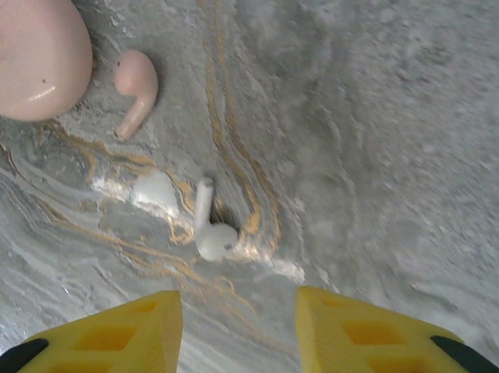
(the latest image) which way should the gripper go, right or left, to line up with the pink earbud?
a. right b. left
b. left
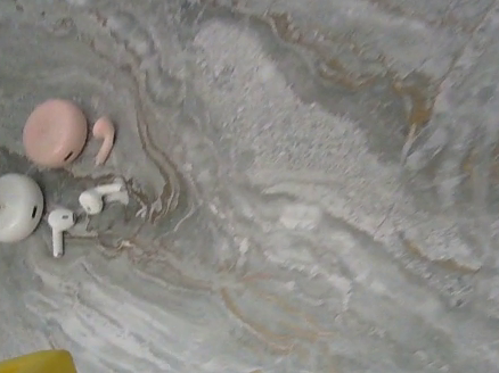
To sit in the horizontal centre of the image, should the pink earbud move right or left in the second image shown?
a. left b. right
b. right
